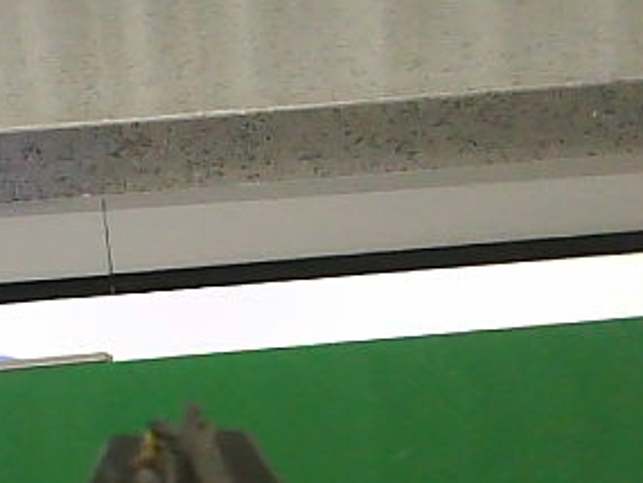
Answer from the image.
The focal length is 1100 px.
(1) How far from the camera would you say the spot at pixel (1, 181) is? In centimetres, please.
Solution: 53.2 centimeters
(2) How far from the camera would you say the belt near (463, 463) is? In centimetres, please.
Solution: 32.1 centimeters
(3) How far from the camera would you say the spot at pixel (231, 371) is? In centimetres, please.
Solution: 36.5 centimeters
